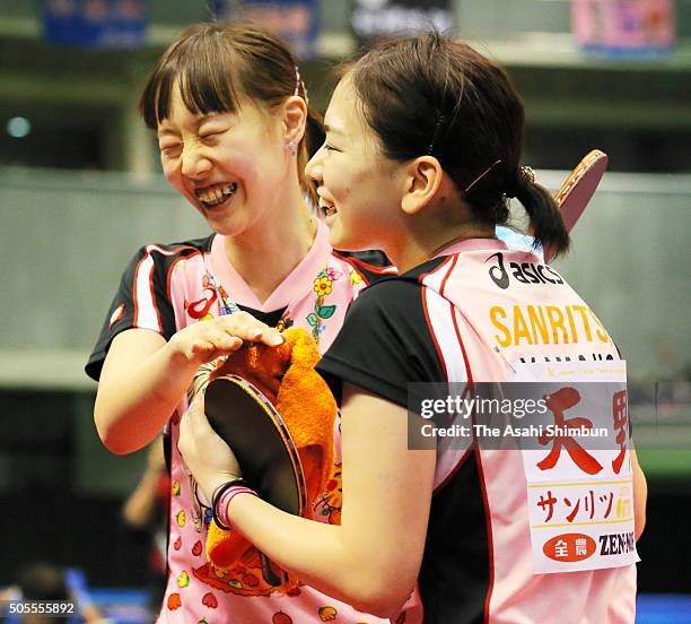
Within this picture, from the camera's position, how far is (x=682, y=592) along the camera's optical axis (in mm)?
13656

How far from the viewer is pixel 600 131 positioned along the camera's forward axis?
747 inches

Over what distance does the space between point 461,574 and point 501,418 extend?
15 centimetres

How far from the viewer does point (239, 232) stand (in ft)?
9.59

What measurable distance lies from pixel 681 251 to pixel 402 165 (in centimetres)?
1133

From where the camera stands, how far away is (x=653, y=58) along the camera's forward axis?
1733 cm

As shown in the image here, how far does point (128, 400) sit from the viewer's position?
2.67m

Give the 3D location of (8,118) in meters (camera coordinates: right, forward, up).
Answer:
(-2.59, 17.72, 1.49)

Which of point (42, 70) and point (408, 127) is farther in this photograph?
point (42, 70)

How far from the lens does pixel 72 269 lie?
13.3 meters

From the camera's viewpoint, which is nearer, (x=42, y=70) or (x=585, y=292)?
(x=585, y=292)

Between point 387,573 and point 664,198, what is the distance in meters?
11.4

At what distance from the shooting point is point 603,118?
18.9 metres

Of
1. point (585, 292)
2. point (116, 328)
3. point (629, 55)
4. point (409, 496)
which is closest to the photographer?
point (409, 496)

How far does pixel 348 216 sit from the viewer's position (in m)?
2.37

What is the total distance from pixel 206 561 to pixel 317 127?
0.63 m

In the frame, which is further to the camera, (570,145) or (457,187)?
(570,145)

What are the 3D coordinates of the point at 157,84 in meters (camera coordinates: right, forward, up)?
(-0.24, 2.89, 0.29)

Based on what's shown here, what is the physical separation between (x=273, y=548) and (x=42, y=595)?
4769 millimetres

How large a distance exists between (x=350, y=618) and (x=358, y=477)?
2.62 ft

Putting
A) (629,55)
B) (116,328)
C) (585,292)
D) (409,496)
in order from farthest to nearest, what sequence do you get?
(629,55) → (585,292) → (116,328) → (409,496)

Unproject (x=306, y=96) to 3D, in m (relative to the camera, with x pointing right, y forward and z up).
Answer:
(-0.05, 3.07, 0.29)

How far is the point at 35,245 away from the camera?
1337 centimetres
